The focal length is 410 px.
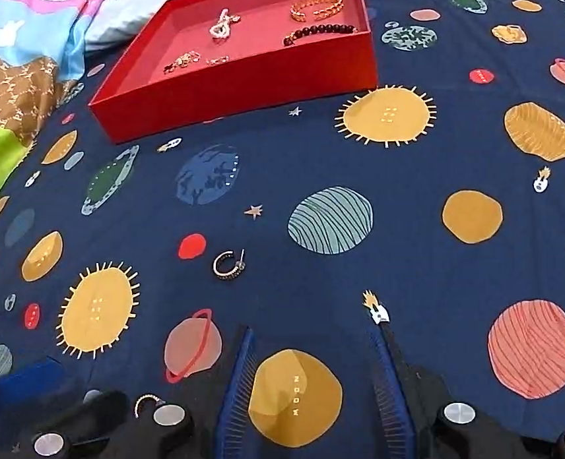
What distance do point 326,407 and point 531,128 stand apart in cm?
21.7

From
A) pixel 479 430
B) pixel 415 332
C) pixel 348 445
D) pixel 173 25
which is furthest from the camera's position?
pixel 173 25

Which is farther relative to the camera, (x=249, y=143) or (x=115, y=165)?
(x=115, y=165)

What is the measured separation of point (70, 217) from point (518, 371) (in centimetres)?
33.2

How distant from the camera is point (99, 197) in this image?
31.3cm

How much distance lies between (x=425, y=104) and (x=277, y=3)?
284 mm

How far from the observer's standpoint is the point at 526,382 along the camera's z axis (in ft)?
0.487

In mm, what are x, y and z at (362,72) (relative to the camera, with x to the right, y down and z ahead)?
(58, -116, 282)

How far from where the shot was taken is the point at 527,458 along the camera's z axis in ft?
0.207

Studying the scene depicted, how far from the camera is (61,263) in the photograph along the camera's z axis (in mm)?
280

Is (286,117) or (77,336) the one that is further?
(286,117)

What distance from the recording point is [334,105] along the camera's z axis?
293 mm

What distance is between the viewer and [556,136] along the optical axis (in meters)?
0.222

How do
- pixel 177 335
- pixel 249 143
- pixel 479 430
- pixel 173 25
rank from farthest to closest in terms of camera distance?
pixel 173 25
pixel 249 143
pixel 177 335
pixel 479 430

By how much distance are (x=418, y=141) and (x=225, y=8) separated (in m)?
0.342

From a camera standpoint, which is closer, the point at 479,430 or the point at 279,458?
the point at 479,430

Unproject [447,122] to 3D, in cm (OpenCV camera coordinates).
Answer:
(11.0, -7.3, 25.3)

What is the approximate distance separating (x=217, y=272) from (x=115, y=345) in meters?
0.077

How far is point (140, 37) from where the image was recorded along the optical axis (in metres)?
0.399

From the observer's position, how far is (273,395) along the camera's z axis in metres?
0.181

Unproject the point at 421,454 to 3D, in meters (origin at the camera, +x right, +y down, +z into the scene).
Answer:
(0.026, 0.044, 0.068)

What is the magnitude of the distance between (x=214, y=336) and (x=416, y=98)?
21.2 centimetres

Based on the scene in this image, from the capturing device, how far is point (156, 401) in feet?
0.637
